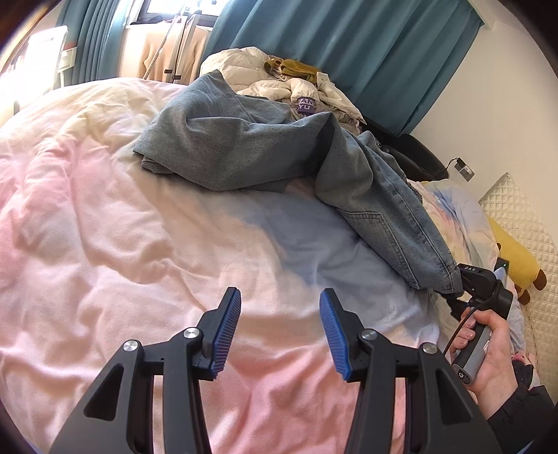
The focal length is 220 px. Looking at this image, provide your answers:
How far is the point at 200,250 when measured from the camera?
19.5 centimetres

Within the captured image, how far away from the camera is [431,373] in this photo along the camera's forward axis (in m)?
0.051

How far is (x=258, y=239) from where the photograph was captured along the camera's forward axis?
231mm

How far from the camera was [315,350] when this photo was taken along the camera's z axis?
17.1 cm

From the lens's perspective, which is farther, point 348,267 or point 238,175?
point 348,267

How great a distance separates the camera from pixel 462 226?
65.9 centimetres

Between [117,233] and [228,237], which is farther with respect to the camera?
[228,237]

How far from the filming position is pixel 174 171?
222 mm

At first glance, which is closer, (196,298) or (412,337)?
(196,298)

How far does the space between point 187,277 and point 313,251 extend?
0.148 m

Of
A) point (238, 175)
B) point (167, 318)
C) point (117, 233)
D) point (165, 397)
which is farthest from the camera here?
point (238, 175)

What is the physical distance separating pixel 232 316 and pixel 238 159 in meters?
0.182

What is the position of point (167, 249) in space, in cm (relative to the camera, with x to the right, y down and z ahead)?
(-10.3, 1.0, 17.9)

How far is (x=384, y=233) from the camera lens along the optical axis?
0.922 feet

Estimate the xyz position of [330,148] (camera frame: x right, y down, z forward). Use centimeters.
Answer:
(7.2, -12.4, 27.1)

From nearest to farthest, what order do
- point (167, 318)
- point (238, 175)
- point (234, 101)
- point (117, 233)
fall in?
point (167, 318) → point (117, 233) → point (238, 175) → point (234, 101)

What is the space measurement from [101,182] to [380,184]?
0.371 meters

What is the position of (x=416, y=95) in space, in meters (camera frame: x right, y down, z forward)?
(1.135, -1.179, 1.182)

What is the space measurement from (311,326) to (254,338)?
0.186ft

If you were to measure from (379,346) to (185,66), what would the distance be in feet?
4.733

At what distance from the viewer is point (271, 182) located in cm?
29.9

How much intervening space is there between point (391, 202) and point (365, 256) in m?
0.090

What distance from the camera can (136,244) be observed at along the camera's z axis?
6.49 inches
